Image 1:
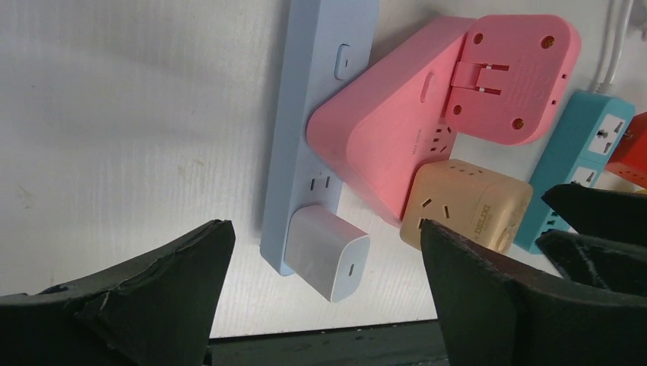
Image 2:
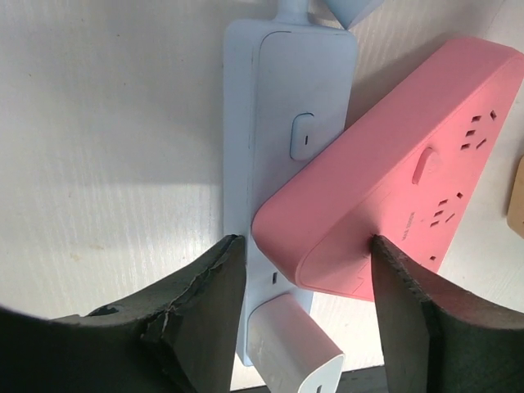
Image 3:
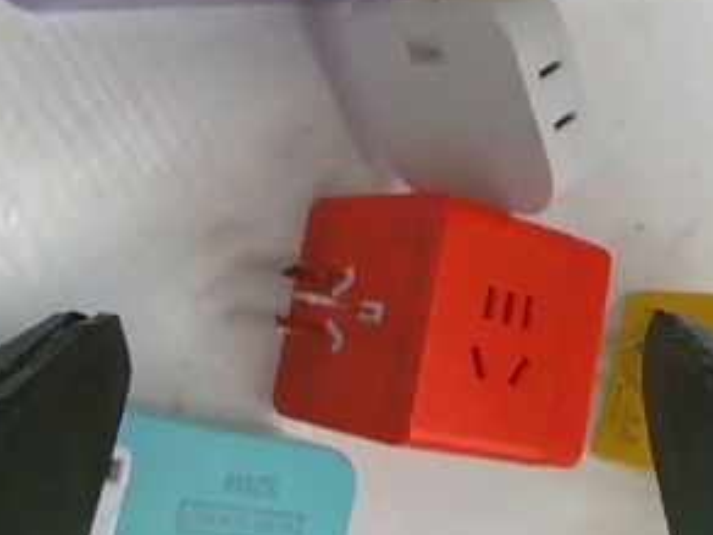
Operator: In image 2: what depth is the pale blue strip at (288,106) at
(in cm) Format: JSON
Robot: {"answer_cm": 12.2}
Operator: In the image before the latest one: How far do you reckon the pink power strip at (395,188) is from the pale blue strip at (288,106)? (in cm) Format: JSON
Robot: {"answer_cm": 4.9}
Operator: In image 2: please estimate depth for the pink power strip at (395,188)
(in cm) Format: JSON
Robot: {"answer_cm": 13.2}
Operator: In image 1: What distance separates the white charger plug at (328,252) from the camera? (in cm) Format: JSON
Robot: {"answer_cm": 18.2}
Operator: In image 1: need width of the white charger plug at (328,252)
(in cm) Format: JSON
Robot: {"answer_cm": 5.0}
